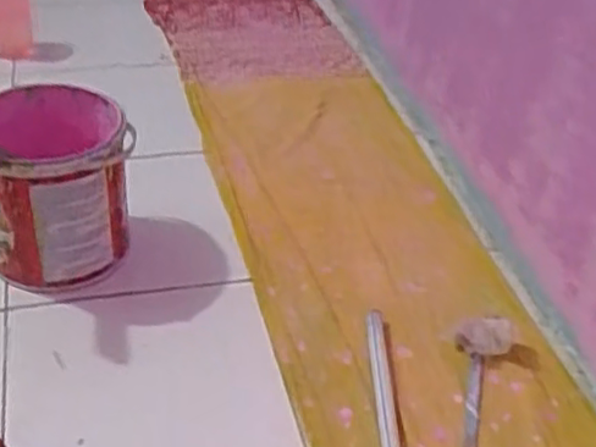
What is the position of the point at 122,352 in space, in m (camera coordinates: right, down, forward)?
(-0.199, 0.146, 0.921)

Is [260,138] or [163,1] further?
[163,1]

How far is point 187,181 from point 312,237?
8.37 inches

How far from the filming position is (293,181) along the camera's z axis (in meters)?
1.233

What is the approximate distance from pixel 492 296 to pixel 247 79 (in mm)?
626

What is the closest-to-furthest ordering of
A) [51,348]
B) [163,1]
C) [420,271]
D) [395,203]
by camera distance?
[51,348]
[420,271]
[395,203]
[163,1]

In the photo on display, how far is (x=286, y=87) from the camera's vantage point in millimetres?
1393

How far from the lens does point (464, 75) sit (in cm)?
124.6

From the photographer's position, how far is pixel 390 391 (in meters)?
0.912

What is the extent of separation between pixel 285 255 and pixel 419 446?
318 mm

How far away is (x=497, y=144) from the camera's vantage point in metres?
1.241

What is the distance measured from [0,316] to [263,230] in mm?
355

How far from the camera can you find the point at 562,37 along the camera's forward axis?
3.405 ft

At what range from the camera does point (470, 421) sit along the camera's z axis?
871 mm

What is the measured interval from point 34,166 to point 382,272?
0.456 m

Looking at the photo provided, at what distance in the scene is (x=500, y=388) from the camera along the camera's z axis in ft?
3.038

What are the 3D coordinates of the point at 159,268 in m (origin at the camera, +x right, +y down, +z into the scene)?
(-0.182, 0.059, 1.068)

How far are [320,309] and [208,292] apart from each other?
0.470 ft

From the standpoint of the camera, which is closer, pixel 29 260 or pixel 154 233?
pixel 29 260

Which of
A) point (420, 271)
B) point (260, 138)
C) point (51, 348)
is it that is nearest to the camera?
point (51, 348)

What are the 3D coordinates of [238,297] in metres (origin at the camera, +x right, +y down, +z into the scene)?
(-0.074, 0.092, 1.010)

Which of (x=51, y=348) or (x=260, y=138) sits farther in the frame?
(x=260, y=138)

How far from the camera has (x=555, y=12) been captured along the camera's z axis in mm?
1003
